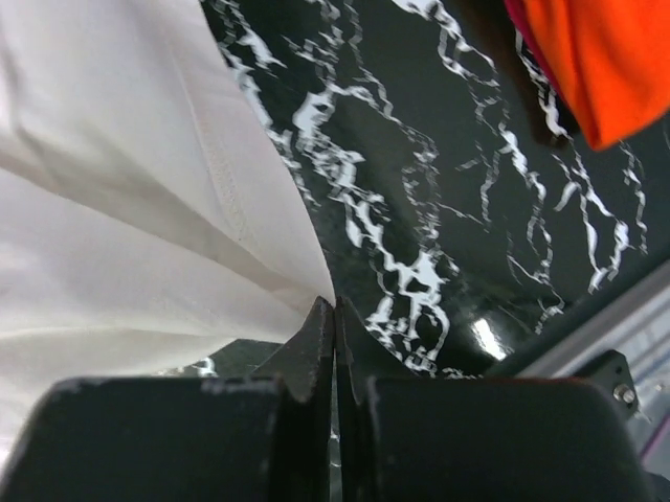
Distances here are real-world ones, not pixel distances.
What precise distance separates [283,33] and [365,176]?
0.082 metres

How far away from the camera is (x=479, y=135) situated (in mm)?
243

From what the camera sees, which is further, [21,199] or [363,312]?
[363,312]

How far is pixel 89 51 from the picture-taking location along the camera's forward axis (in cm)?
16.5

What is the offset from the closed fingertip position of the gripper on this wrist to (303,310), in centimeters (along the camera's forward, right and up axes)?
(1.7, -1.3, -0.3)

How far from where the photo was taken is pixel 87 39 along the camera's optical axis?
164 millimetres

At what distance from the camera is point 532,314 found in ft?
0.947

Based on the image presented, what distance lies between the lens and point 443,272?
0.846 feet

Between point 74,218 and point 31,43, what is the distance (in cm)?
7.0

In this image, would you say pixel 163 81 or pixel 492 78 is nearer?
pixel 163 81

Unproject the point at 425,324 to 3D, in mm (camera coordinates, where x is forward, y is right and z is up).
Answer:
(263, 55, -44)

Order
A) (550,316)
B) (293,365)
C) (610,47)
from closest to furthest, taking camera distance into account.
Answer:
(293,365) → (610,47) → (550,316)

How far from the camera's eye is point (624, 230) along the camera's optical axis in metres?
0.297

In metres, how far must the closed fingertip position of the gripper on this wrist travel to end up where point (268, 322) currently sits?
0.033

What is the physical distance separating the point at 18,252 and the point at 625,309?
389mm

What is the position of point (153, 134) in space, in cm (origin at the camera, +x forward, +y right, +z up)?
(17.5, -8.0, 5.2)

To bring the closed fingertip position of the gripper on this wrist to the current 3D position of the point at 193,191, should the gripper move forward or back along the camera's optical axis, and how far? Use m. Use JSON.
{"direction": "forward", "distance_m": 0.032}

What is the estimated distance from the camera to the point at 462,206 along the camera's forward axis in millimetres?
251

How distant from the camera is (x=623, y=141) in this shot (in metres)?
0.277

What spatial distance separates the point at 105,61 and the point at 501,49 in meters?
0.205

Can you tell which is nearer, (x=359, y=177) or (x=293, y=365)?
(x=293, y=365)

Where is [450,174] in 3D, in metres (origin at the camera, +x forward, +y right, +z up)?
(0.243, 0.066, 0.048)

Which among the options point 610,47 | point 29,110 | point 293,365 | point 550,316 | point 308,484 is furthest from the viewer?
point 550,316

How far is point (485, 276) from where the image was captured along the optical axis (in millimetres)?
268

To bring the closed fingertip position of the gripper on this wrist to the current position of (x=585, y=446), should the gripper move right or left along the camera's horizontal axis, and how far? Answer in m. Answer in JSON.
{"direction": "right", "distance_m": 0.021}

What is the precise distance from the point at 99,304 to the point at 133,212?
0.142ft

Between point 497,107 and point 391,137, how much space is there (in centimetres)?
7.1
